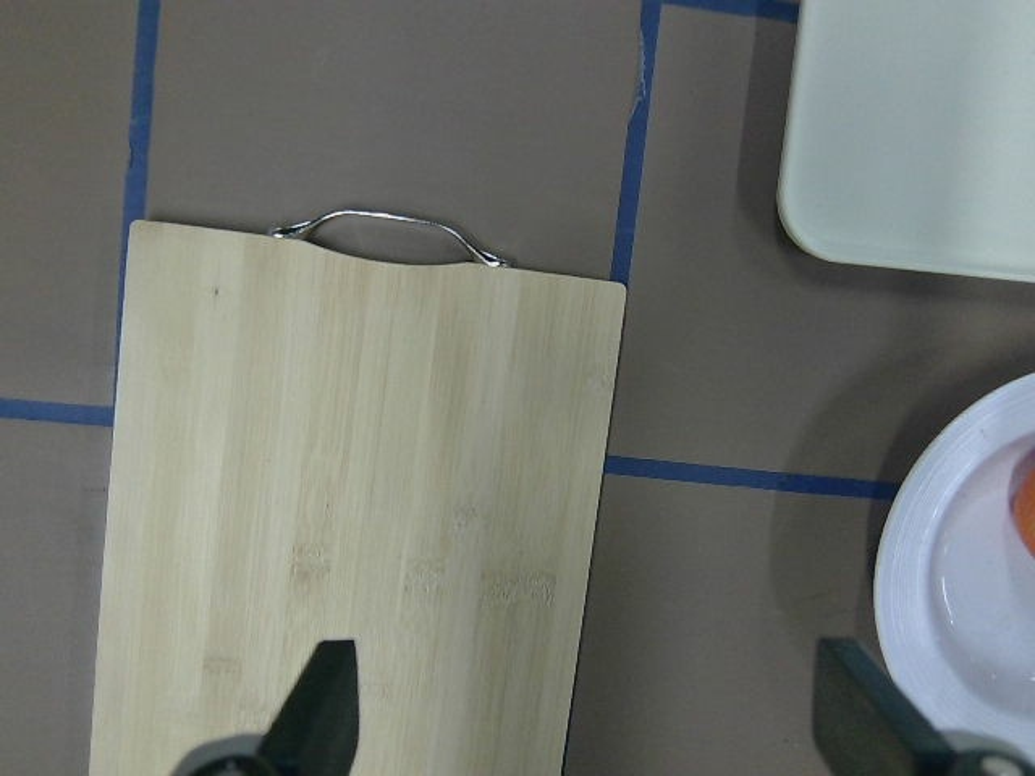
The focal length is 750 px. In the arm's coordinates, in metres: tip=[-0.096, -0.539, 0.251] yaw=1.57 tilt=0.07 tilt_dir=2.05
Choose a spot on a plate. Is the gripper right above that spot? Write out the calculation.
Plate: pixel (954, 586)
Where the gripper would land: (518, 464)
Gap right in the picture ≈ 0.249 m
Gap up in the picture ≈ -0.076 m
Picture right, in the arm's axes = (cos(yaw), sin(yaw)) = (cos(1.57), sin(1.57)) = (0.001, 1.000)
Picture up, in the arm's axes = (-sin(yaw), cos(yaw)) = (-1.000, 0.001)
Move = gap right × picture right + gap up × picture up = 0.249 × (0.001, 1.000) + (-0.076) × (-1.000, 0.001) = (0.076, 0.249) m
Target = tip + move = (-0.096, -0.539) + (0.076, 0.249) = (-0.020, -0.290) m
Length of the move = √(0.076² + 0.249²) = 0.260 m
Lined up (within 0.02 m)? 0.260 ≥ 0.02, so no
